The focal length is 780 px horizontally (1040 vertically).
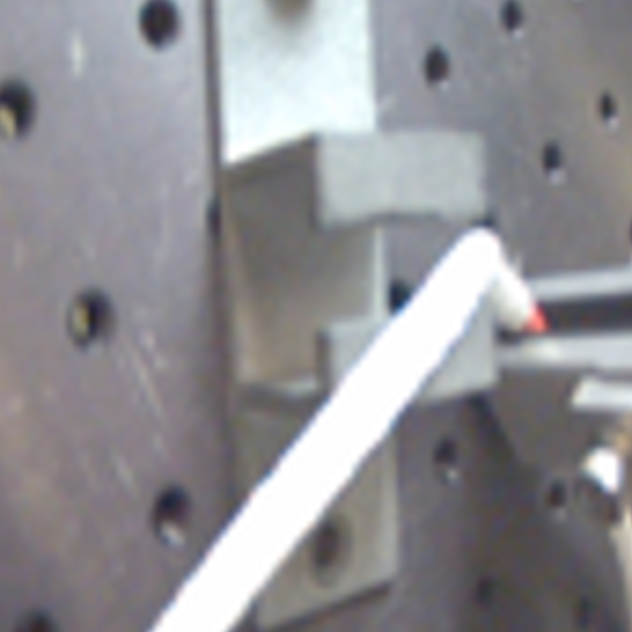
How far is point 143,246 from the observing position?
4.19 inches

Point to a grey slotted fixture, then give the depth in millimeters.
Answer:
[341,216], 92 millimeters

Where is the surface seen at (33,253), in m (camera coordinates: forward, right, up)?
(0.098, -0.037, 0.006)

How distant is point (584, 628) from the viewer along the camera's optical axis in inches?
6.47

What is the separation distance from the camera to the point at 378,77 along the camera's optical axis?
130mm

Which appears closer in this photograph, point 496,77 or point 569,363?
point 569,363

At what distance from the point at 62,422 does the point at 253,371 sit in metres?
0.03

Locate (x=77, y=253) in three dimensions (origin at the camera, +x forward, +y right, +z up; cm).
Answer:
(10.1, -3.2, 0.6)

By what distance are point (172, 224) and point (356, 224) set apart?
1.13 inches

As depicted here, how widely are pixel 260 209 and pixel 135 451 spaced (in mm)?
31

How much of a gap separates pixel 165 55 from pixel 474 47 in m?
0.06

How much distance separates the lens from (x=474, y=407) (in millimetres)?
143

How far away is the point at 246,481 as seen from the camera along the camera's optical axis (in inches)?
4.40

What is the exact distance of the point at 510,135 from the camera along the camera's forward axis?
149 millimetres

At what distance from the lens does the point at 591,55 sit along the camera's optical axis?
165mm

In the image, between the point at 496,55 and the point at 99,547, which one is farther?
the point at 496,55

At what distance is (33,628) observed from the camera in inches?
3.99
